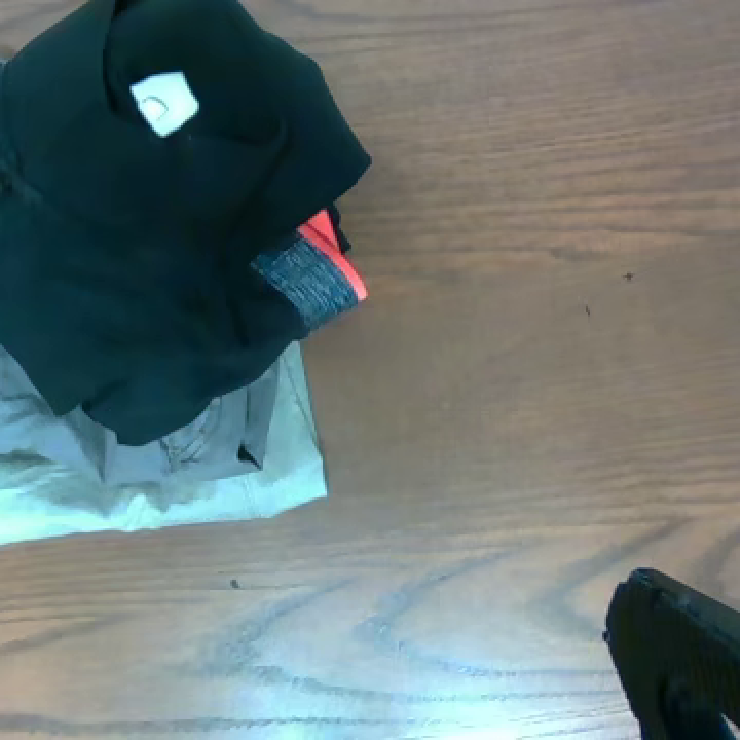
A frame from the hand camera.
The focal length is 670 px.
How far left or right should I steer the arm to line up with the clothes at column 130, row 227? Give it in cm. From here, 8 centimetres to the left.
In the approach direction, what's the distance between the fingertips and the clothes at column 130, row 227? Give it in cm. 27 centimetres in the pointing direction.
